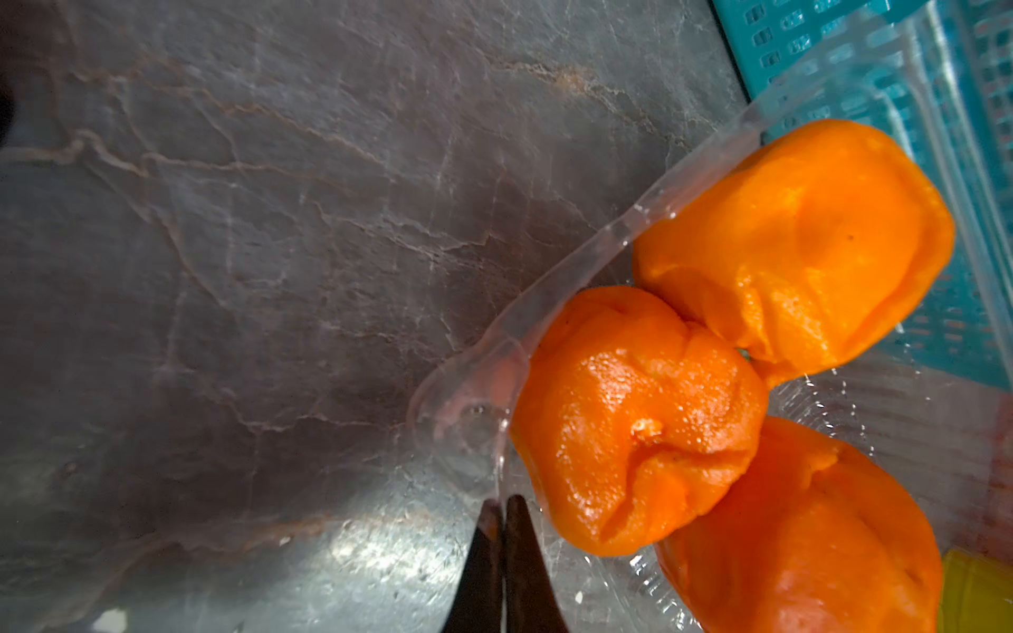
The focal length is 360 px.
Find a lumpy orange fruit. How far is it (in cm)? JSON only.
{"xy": [807, 251], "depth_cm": 9.4}
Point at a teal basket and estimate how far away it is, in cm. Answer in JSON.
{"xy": [772, 29], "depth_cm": 16.9}
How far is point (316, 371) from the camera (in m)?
0.108
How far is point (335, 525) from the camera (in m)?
0.111
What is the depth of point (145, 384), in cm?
9.0
